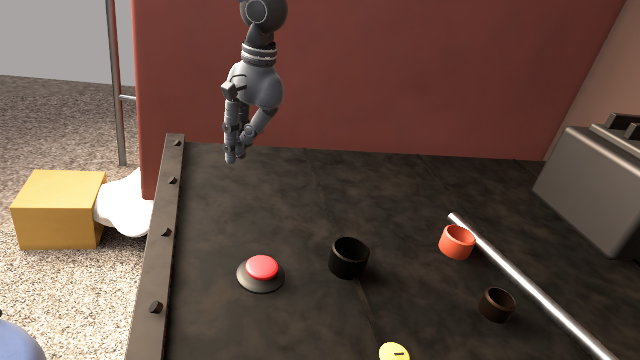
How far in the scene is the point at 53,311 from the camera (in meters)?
1.606

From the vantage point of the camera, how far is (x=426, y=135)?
2082mm

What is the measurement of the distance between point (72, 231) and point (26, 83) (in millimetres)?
2148

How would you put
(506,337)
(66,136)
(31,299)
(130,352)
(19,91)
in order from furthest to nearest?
(19,91) → (66,136) → (31,299) → (506,337) → (130,352)

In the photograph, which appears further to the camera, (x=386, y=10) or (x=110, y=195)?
(x=110, y=195)

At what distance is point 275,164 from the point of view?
4.469 ft

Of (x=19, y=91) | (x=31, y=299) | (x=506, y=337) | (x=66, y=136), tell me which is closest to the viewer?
(x=506, y=337)

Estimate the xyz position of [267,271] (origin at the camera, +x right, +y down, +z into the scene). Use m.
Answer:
(-0.114, 0.199, 0.893)

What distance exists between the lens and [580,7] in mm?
1885

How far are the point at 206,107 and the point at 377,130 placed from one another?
2.652 ft

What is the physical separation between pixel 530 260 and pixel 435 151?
1.062 meters

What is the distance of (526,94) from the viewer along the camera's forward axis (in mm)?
2082

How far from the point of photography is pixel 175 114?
1.735 meters

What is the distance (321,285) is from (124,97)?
189.8cm

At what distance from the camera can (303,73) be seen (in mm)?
1762

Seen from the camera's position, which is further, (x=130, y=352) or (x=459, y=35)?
(x=459, y=35)

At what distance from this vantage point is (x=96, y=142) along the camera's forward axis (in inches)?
106.91

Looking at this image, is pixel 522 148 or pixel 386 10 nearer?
pixel 386 10

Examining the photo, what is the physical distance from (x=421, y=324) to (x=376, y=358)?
148 mm

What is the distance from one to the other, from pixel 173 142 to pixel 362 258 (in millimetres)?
722

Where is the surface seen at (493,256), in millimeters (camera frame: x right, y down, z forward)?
(465, 205, 1099)

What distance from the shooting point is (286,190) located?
4.071 feet

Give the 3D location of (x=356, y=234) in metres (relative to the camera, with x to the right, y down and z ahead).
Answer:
(0.100, 0.149, 1.118)
